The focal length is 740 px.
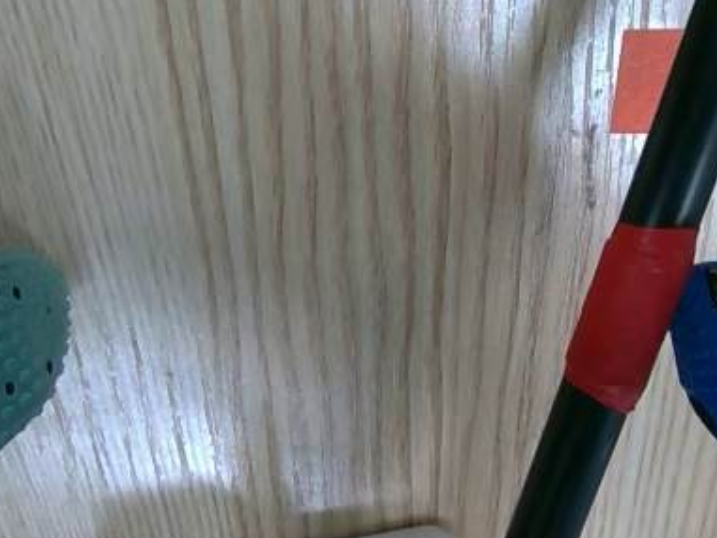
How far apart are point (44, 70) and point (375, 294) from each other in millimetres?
64

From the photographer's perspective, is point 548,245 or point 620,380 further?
point 548,245

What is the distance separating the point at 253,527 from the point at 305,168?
0.265 feet

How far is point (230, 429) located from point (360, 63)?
74 millimetres

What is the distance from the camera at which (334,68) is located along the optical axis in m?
0.116

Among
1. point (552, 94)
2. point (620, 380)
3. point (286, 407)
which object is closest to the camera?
point (620, 380)

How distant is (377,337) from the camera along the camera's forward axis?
141 mm

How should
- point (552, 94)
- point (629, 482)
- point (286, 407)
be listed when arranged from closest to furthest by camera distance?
1. point (552, 94)
2. point (286, 407)
3. point (629, 482)

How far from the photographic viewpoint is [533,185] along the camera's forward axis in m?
0.130

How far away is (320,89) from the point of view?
11.7 cm

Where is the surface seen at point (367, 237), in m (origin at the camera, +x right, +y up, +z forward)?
(0.002, 0.005, 0.131)

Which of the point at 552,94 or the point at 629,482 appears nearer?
the point at 552,94

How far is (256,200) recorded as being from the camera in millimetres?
125

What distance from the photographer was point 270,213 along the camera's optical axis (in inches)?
4.96

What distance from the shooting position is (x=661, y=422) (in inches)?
6.44

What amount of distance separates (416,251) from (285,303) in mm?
25

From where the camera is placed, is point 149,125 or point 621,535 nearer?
point 149,125

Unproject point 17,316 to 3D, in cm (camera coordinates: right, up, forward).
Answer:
(-4.7, -0.7, 10.8)

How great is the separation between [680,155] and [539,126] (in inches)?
1.49

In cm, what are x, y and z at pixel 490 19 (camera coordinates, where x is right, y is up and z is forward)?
(2.1, 4.0, 11.6)

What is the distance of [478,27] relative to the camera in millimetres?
116

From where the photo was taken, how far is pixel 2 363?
105 mm
